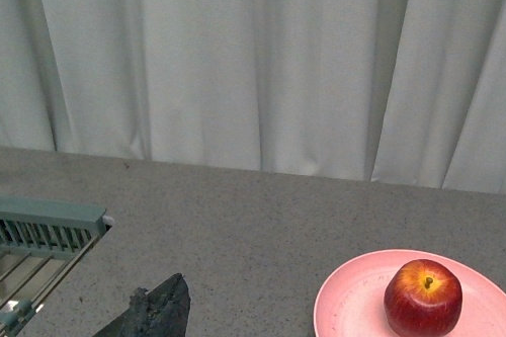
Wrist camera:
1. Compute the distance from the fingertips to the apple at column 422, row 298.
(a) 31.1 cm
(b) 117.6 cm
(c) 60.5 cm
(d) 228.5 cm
(a)
